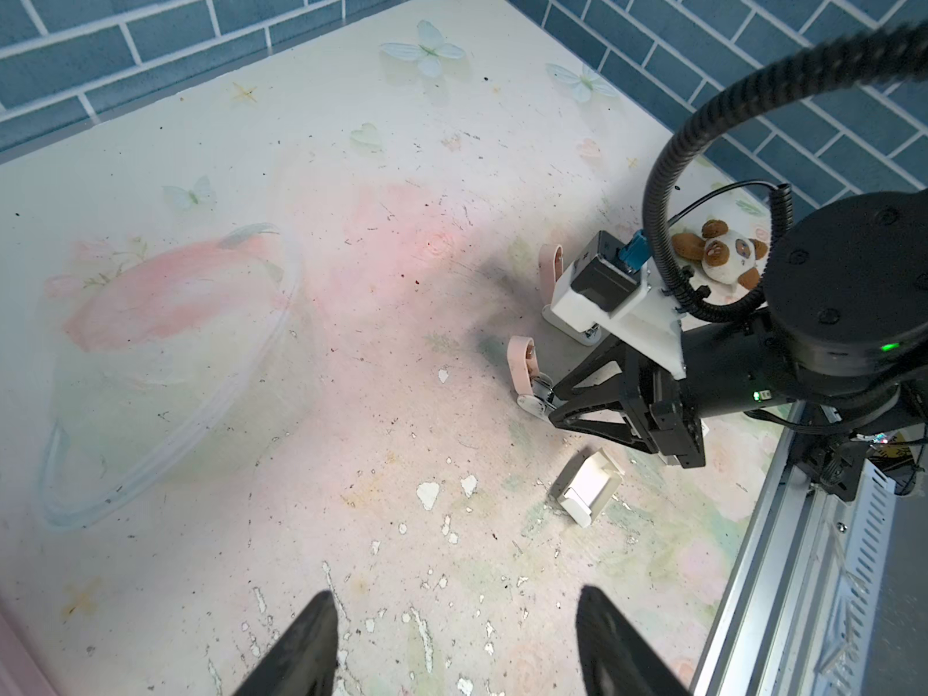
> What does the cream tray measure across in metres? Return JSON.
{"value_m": 0.038}
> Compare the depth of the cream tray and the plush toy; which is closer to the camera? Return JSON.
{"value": "cream tray"}
